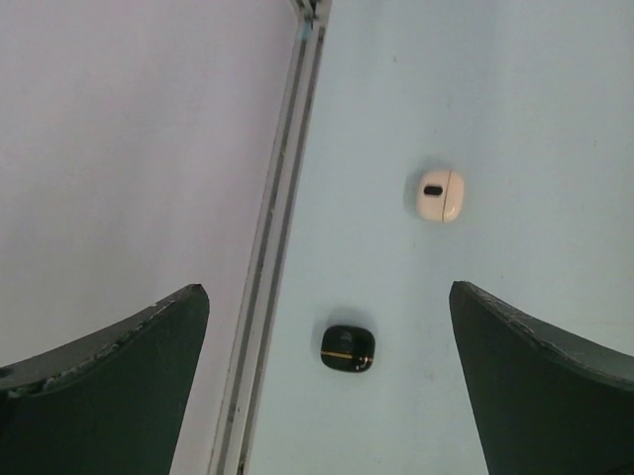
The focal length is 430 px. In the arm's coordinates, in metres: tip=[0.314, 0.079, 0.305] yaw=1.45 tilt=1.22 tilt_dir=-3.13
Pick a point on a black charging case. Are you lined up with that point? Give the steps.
Black charging case: at (348, 348)
Spot straight below the gripper: (427, 350)
Offset right in the picture ~ -0.073 m
Offset up in the picture ~ 0.001 m
Picture right, in the arm's axes = (cos(yaw), sin(yaw)) = (cos(1.45), sin(1.45)) = (0.121, 0.993)
Picture up, in the arm's axes = (-sin(yaw), cos(yaw)) = (-0.993, 0.121)
Move = offset right * picture right + offset up * picture up = -0.073 * (0.121, 0.993) + 0.001 * (-0.993, 0.121) = (-0.010, -0.072) m
New position = tip + move = (0.314, 0.079) + (-0.010, -0.072) = (0.304, 0.007) m
Length of the move = sqrt((-0.010)**2 + (-0.072)**2) = 0.073 m
Lined up (within 0.02 m)? 0.073 >= 0.02, so no
